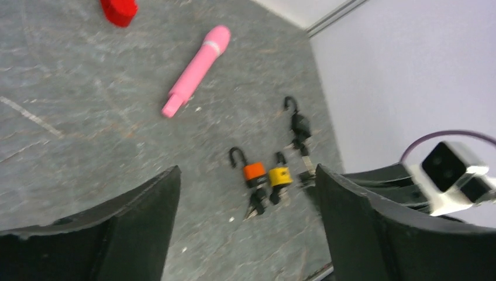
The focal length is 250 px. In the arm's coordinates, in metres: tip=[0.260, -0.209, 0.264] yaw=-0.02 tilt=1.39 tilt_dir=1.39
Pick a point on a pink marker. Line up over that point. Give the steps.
Pink marker: at (216, 41)
Spot straight below the gripper: (113, 220)
Offset right in the image ≈ 0.091 m
Offset up in the image ≈ 0.332 m
Image right, in the arm's axes = (cos(yaw), sin(yaw)) = (cos(-0.02), sin(-0.02)) = (1.000, -0.020)
Image up, in the arm's axes = (-sin(yaw), cos(yaw)) = (0.020, 1.000)
Move = offset right · image right + offset up · image up = 0.091 · (1.000, -0.020) + 0.332 · (0.020, 1.000) = (0.098, 0.330) m
New position = tip + move = (0.260, -0.209) + (0.098, 0.330) = (0.358, 0.121) m
Distance to move = √(0.098² + 0.330²) = 0.344 m
Lined up to begin with (within 0.02 m)? 0.344 ≥ 0.02, so no
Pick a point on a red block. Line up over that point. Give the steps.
Red block: at (116, 11)
Spot straight below the gripper: (113, 220)
Offset right in the image ≈ -0.073 m
Offset up in the image ≈ 0.283 m
Image right, in the arm's axes = (cos(yaw), sin(yaw)) = (cos(-0.02), sin(-0.02)) = (1.000, -0.020)
Image up, in the arm's axes = (-sin(yaw), cos(yaw)) = (0.020, 1.000)
Move = offset right · image right + offset up · image up = -0.073 · (1.000, -0.020) + 0.283 · (0.020, 1.000) = (-0.067, 0.284) m
New position = tip + move = (0.260, -0.209) + (-0.067, 0.284) = (0.193, 0.075) m
Distance to move = √((-0.067)² + 0.284²) = 0.292 m
Lined up to begin with (within 0.02 m)? 0.292 ≥ 0.02, so no
